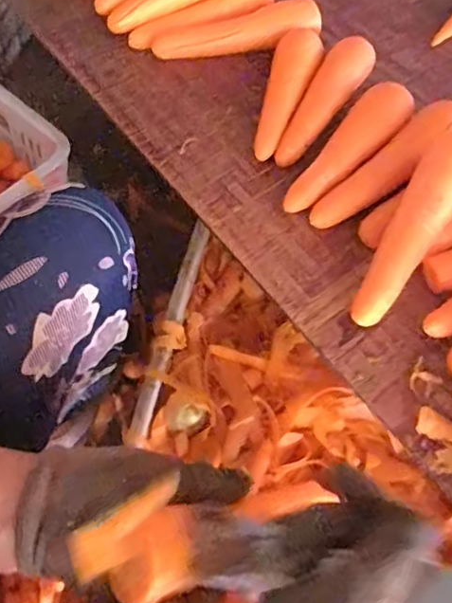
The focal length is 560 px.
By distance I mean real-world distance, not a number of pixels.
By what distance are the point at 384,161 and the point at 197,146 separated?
18.5 centimetres

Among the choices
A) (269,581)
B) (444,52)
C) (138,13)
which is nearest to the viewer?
(269,581)

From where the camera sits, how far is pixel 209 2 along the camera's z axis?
62.5cm

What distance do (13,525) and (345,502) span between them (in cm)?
18.3

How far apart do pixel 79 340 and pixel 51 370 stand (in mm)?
28

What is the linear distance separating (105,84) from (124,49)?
68 millimetres

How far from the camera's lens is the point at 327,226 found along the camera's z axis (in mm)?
541

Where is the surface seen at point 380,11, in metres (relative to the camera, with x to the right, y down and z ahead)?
(0.204, -0.386, 0.730)

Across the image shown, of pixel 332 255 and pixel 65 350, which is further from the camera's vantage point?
pixel 332 255

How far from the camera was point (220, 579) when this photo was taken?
12.07 inches

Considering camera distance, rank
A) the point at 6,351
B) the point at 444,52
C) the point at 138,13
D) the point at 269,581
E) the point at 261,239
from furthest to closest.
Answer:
the point at 444,52, the point at 138,13, the point at 261,239, the point at 6,351, the point at 269,581

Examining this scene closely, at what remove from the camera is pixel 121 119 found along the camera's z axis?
56.0 cm

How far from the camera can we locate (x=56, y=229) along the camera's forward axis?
38.6cm

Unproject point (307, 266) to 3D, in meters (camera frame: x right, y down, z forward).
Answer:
(0.074, -0.034, 0.525)

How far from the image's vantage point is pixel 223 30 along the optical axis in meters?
0.61

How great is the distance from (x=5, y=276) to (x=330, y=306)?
0.28 meters

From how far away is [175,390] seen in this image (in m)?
0.55

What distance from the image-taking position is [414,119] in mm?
568

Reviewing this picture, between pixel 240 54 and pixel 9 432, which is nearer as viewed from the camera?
pixel 9 432

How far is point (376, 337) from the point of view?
0.51 meters

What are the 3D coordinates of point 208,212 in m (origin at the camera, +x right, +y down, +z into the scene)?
(-0.018, -0.087, 0.533)

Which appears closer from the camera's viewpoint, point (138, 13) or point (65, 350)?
point (65, 350)

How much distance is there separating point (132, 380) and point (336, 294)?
20.8 centimetres
